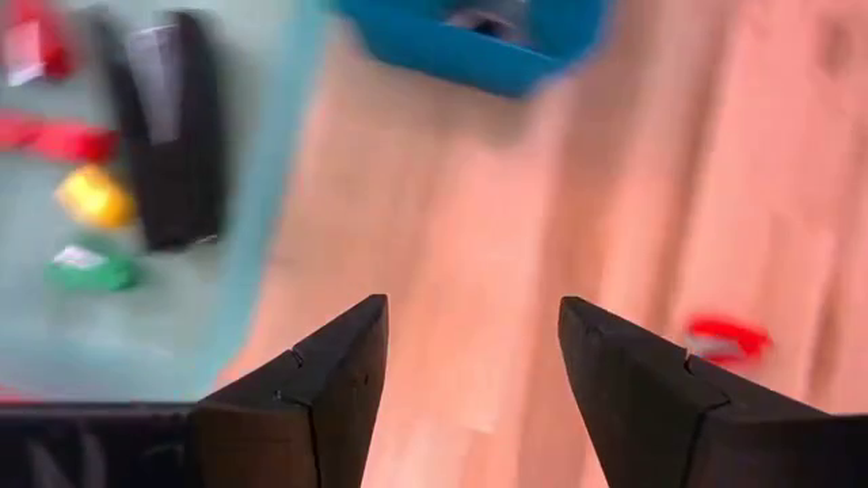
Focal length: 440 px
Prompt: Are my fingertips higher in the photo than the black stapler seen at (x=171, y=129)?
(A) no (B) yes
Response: A

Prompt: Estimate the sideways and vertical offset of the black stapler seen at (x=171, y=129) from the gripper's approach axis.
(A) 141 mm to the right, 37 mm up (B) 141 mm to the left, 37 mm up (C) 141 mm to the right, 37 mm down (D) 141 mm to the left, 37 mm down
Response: B

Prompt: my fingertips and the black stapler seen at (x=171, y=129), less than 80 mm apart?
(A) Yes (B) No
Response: B

